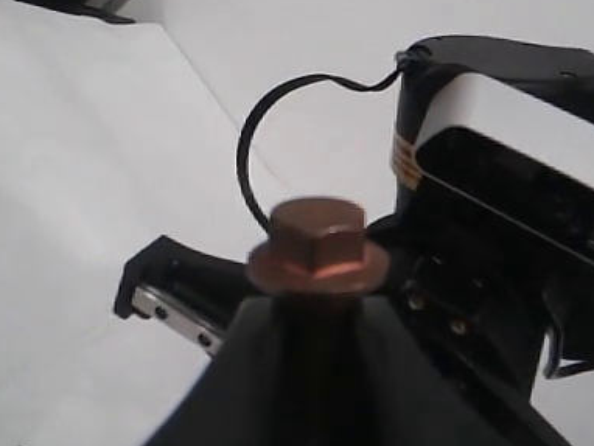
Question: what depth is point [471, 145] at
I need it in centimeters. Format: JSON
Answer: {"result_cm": 19.6}

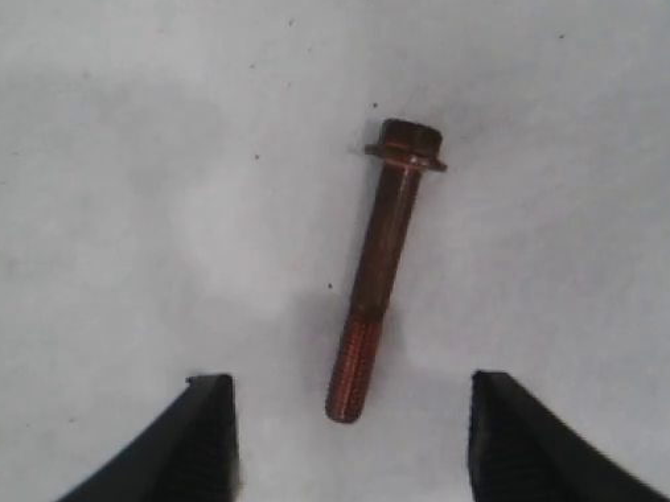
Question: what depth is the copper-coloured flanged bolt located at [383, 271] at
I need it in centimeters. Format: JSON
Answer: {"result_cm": 15.6}

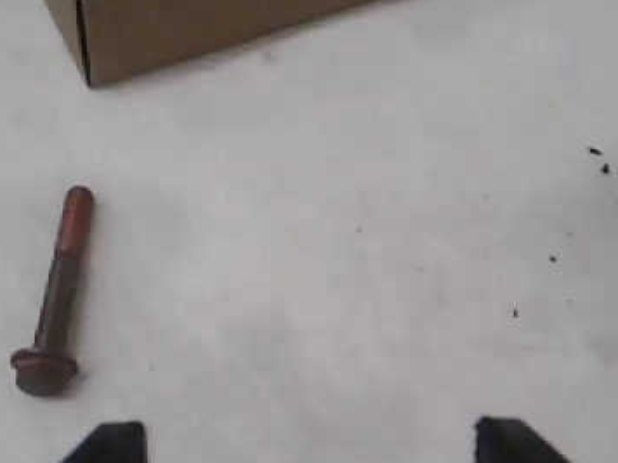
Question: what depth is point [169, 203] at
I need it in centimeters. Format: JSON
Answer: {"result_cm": 31.7}

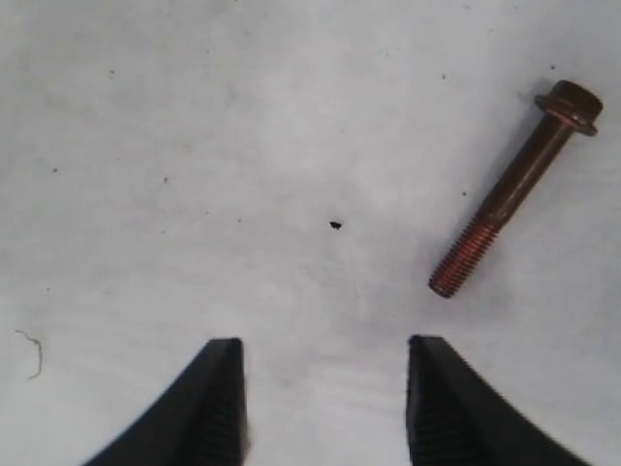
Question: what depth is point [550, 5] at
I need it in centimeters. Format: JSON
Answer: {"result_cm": 19.5}

